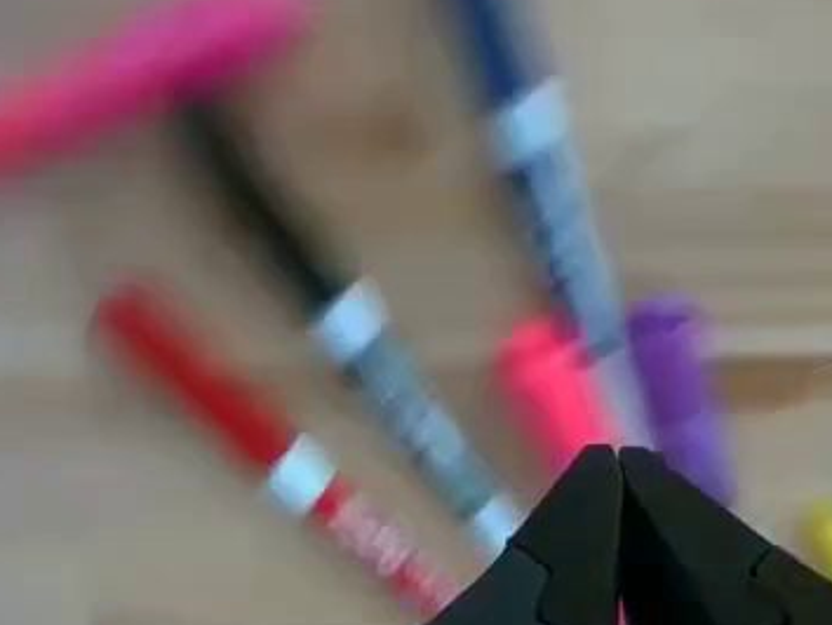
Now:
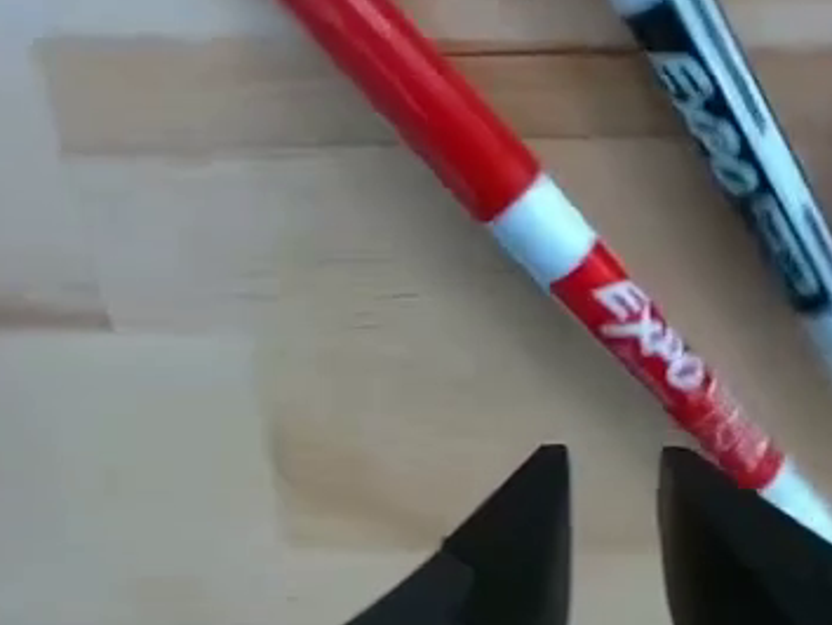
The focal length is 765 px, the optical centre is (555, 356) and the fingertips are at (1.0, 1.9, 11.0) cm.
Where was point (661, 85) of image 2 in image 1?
[367, 388]
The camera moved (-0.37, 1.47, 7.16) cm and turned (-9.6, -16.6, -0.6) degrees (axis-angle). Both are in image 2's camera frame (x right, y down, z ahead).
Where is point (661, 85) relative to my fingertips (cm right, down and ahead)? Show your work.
Match in image 1: (367, 388)
Lens distortion: small
Without the rotation = (367, 388) rotated by (9.6, 16.6, 0.6) degrees = (593, 259)
Parallax in y = 259 - 85 = 174 px
Pixels from centre = 259 - 356 = -97 px
Depth = (focal length * move down - pixels from centre * move ahead) / parallax = (765 * 1.47 - (-97) * 7.16) / 174 = (1124.55 - (-694.52)) / 174 = 1819.07 / 174 = 10.5 cm
Right of the camera = (x - centre x) * depth / focal length = (661 - 555) * 10.5 / 765 = 1.5 cm
Down from the camera = (y - centre y) * depth / focal length = (85 - 356) * 10.5 / 765 = -3.7 cm
From the fingertips = (right, down, depth) - fingertips = (1.5, -3.7, 10.5) - (1.0, 1.9, 11.0) = (0.5, -5.6, -0.5) cm
Between the fingers? no
